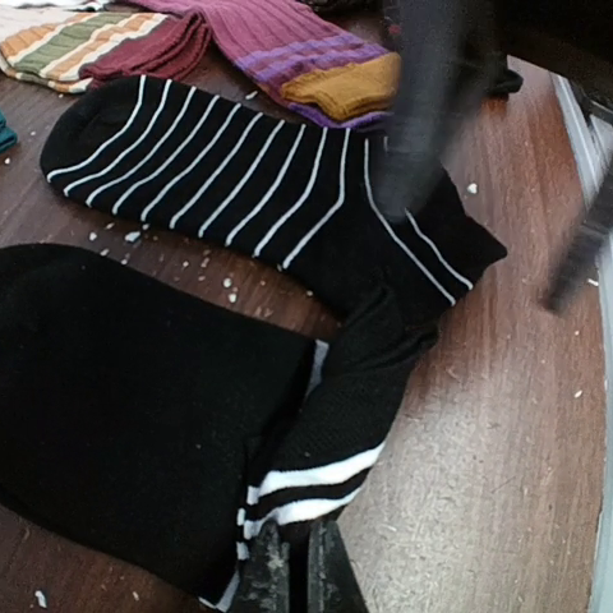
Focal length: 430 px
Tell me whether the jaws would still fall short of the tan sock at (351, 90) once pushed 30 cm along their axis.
No.
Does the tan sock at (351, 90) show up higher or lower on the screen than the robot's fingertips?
Higher.
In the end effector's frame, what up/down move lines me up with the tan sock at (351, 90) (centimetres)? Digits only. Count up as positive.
10.8
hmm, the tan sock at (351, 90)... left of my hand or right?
right
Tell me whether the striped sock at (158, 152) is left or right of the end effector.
left
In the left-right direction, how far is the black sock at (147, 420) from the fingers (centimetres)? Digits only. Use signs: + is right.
-4.0
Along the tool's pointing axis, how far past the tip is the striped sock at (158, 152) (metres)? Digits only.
0.110
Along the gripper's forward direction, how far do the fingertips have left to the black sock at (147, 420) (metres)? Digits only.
0.023
